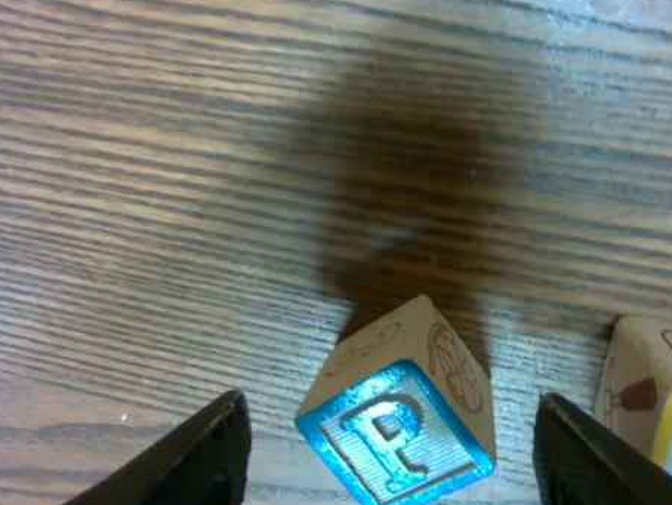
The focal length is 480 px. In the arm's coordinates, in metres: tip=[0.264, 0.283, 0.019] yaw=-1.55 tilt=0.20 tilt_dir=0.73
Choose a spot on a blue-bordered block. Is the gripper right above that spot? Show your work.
Blue-bordered block: at (391, 439)
Spot straight below the gripper: (388, 418)
Gap right in the image ≈ 0.002 m
Gap up in the image ≈ 0.001 m
Image right, in the arm's axes = (cos(yaw), sin(yaw)) = (cos(-1.55), sin(-1.55)) = (0.021, -1.000)
Image up, in the arm's axes = (-sin(yaw), cos(yaw)) = (1.000, 0.021)
Move = gap right × image right + gap up × image up = 0.002 × (0.021, -1.000) + 0.001 × (1.000, 0.021) = (0.001, -0.002) m
Target = tip + move = (0.264, 0.283) + (0.001, -0.002) = (0.265, 0.281) m
Distance to move = √(0.001² + (-0.002)²) = 0.002 m
Lined up (within 0.02 m)? 0.002 < 0.02, so yes
